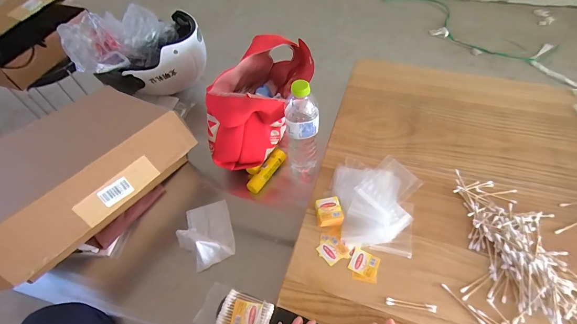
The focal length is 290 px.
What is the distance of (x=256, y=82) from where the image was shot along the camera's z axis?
72.1 centimetres

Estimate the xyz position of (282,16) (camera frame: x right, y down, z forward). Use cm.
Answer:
(-4.3, -103.4, 209.1)

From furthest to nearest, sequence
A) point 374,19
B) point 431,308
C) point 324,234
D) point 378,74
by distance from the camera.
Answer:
point 374,19 > point 378,74 > point 324,234 > point 431,308

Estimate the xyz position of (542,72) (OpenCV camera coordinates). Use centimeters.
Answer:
(129.2, -45.6, 149.9)

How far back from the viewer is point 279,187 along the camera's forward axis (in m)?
0.71

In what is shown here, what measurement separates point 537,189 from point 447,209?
0.607 ft

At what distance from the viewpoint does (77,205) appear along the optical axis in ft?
1.54

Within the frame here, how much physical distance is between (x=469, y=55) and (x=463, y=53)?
34mm

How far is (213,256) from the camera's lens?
1.786 feet

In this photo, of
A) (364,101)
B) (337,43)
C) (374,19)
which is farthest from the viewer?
(374,19)

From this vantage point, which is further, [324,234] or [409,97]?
[409,97]

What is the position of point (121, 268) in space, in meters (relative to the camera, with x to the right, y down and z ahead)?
(-0.331, 0.211, 0.585)

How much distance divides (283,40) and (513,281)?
61.5cm

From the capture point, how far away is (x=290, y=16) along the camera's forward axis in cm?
208.8

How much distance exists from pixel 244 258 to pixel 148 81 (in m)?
0.49

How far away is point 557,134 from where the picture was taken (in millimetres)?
622

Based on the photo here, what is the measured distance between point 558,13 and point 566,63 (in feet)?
1.67

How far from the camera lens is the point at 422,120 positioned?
0.66 m

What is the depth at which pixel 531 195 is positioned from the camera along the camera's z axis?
543 millimetres

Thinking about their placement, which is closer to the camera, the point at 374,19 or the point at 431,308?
the point at 431,308

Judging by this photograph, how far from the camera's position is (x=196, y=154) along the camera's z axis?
0.72m

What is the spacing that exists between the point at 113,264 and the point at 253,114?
0.40 m

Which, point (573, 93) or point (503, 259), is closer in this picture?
point (503, 259)
